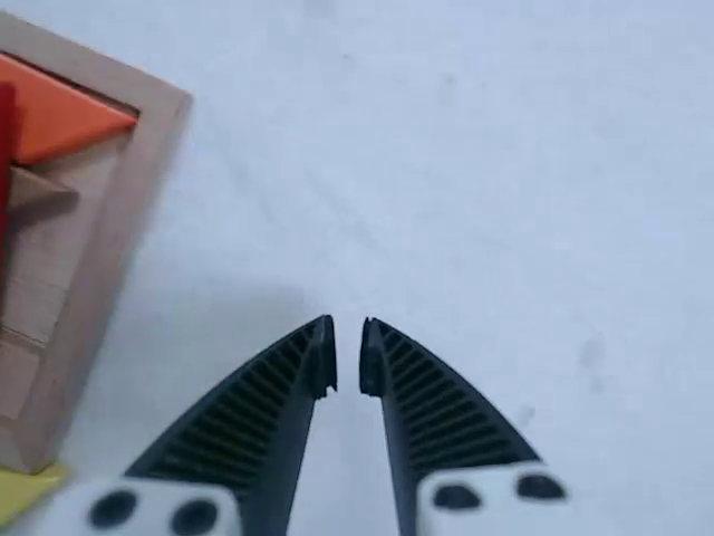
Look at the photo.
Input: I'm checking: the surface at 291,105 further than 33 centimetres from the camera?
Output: No.
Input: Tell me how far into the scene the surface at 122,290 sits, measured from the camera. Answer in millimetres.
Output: 172 millimetres.
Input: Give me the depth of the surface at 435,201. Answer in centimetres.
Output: 17.1 centimetres.
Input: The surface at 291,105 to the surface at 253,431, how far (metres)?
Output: 0.112 metres.
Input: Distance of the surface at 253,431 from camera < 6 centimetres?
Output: No.
